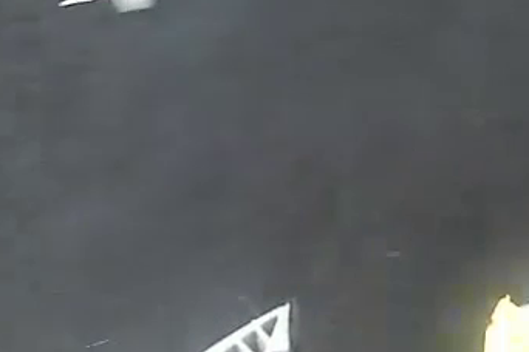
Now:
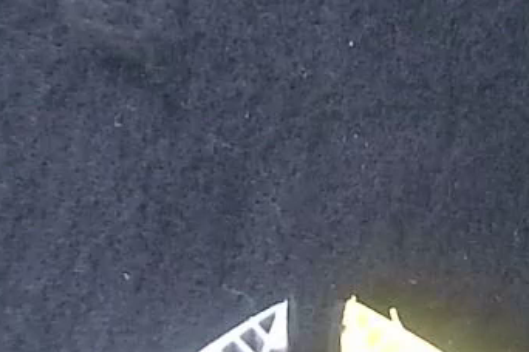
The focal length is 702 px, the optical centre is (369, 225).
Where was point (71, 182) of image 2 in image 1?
out of view
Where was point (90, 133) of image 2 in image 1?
out of view
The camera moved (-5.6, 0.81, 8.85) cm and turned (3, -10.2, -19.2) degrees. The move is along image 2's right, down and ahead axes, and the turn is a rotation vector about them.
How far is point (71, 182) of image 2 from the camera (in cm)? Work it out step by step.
Same point in image 1: out of view, so can't triangulate
Depth by eye ≈ 15.0 cm
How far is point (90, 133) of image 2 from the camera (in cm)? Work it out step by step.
Same point in image 1: out of view, so can't triangulate
Depth by eye ≈ 15.2 cm
